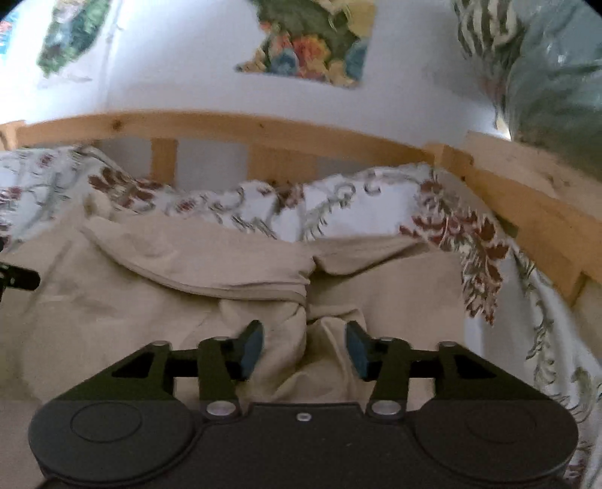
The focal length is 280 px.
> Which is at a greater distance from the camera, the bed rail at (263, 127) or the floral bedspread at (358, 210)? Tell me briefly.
The bed rail is more distant.
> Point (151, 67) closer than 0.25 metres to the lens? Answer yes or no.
No.
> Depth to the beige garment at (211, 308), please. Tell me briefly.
0.188 metres or so.
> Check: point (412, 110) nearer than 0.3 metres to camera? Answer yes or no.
No.
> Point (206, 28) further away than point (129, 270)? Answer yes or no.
Yes.
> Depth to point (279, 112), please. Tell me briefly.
Roughly 0.483 metres from the viewpoint.
